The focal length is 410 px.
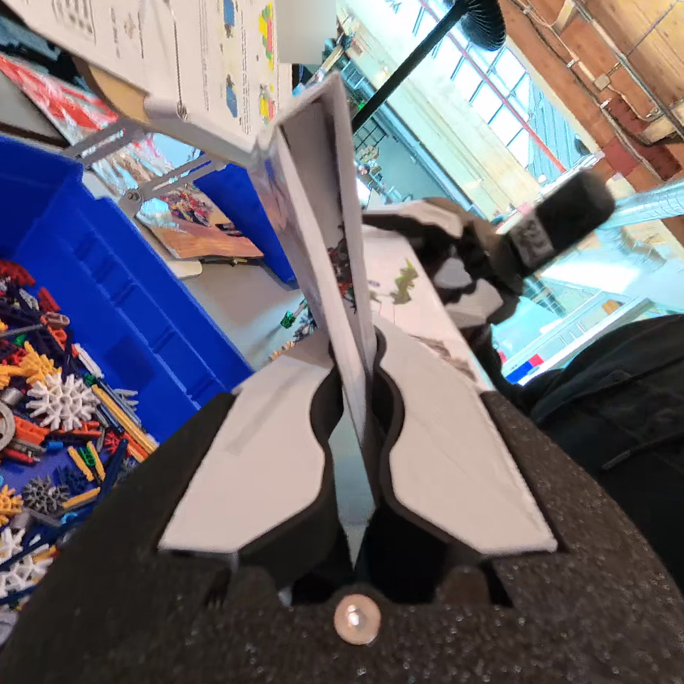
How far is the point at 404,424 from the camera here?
8.6 cm

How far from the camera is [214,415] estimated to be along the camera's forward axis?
90mm

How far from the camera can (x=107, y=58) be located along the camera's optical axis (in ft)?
0.948

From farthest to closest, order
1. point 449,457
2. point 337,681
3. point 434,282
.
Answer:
point 434,282, point 449,457, point 337,681

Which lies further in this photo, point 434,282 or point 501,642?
point 434,282

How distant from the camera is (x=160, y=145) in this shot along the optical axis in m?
0.793

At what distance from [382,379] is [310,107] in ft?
0.204

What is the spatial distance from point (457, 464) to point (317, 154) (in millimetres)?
73

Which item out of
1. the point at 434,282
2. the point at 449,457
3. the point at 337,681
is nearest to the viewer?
the point at 337,681

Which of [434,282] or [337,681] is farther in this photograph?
[434,282]

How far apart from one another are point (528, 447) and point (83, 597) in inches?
3.03

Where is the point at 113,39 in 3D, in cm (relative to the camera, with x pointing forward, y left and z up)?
(29.3, 15.1, 20.2)

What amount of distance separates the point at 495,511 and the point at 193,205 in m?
0.734

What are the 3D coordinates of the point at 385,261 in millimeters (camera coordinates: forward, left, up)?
(246, -28, 48)

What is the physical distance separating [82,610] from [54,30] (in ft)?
1.032

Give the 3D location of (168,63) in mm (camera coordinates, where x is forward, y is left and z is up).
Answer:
(349, 138, 224)

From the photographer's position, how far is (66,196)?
32.7cm

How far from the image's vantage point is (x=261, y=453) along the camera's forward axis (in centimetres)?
8.0

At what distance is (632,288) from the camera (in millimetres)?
4350

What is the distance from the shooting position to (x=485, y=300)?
287mm

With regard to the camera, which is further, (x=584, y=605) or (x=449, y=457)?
(x=449, y=457)

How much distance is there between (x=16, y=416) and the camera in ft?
0.841

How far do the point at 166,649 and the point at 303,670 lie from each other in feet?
0.054
